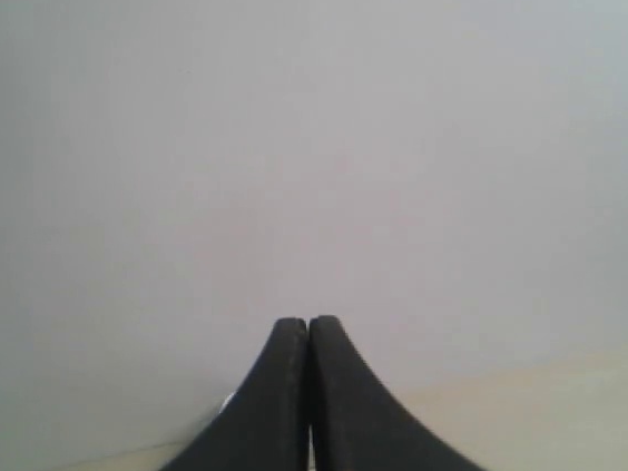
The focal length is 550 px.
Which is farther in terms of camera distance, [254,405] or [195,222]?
[195,222]

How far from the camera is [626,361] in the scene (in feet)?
2.54

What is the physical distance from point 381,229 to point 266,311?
200 millimetres

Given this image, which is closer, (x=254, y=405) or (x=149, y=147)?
(x=254, y=405)

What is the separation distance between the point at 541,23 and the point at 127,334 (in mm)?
680

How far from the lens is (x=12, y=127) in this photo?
2.266 feet

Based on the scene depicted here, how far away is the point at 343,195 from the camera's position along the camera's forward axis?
728 millimetres

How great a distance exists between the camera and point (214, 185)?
0.72 m

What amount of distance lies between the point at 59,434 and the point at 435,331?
0.57 metres

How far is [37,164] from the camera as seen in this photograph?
706 mm

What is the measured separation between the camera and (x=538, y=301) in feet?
2.55

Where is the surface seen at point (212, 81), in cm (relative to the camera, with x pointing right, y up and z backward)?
(-12.8, 19.3, -67.9)

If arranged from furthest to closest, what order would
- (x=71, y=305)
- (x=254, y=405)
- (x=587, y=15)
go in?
1. (x=71, y=305)
2. (x=587, y=15)
3. (x=254, y=405)

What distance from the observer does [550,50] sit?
0.67 metres

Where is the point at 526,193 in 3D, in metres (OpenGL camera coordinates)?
(0.276, 0.056, -0.726)

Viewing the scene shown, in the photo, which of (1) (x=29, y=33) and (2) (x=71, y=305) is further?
(2) (x=71, y=305)

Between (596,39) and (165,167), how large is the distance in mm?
554

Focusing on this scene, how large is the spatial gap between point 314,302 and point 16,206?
0.42m

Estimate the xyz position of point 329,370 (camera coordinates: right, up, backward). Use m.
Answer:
(0.002, -0.022, -0.094)

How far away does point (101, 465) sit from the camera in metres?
0.84

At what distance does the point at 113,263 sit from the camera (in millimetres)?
754

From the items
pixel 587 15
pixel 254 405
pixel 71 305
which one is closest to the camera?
pixel 254 405

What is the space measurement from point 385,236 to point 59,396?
528mm
